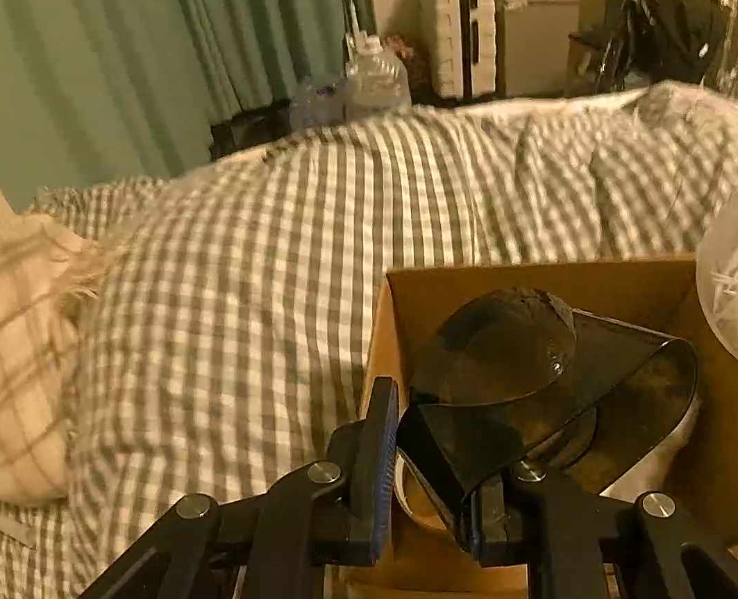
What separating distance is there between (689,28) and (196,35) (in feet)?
6.79

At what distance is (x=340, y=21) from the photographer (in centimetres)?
180.3

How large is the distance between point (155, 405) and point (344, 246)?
201 millimetres

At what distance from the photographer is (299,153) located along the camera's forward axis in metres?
0.42

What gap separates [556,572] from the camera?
0.05 meters

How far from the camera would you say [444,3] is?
1437 mm

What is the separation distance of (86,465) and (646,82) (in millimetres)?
1677

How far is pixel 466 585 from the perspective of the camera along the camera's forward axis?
0.654ft

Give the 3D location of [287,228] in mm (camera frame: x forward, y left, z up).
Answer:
(356, 70, 59)

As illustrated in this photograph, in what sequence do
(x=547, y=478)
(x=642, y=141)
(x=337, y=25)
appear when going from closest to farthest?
1. (x=547, y=478)
2. (x=642, y=141)
3. (x=337, y=25)

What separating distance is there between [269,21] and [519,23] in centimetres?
120.1

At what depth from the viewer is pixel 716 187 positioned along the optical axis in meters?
0.29

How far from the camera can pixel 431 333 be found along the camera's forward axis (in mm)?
287

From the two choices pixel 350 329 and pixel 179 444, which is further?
pixel 350 329

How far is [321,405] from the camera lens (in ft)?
0.96

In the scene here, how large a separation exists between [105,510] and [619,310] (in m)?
0.38

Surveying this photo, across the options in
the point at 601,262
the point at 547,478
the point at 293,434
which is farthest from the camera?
the point at 293,434

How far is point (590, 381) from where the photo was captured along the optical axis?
0.314 feet

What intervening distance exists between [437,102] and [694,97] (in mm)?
1584

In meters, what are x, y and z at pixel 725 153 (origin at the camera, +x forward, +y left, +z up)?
(0.292, -0.346, 0.142)

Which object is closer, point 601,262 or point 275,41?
point 601,262

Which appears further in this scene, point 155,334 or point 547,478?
point 155,334

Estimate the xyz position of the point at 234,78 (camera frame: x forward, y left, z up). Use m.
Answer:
(1.934, 0.734, 1.130)
